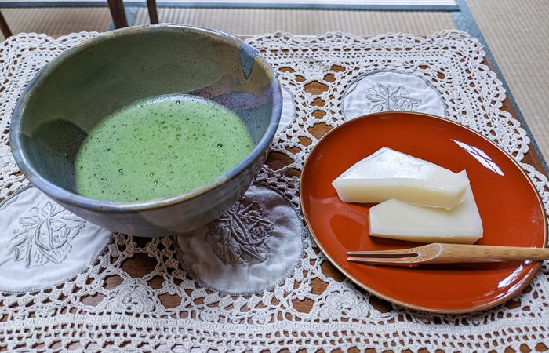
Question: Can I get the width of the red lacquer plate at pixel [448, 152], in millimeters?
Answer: 122 millimeters

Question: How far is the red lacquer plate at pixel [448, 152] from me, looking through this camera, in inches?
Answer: 14 inches

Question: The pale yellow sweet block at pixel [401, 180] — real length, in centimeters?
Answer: 6 centimeters

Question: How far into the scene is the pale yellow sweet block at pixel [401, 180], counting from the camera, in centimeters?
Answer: 31 centimeters

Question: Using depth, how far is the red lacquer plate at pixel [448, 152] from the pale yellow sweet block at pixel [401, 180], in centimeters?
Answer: 5 centimeters

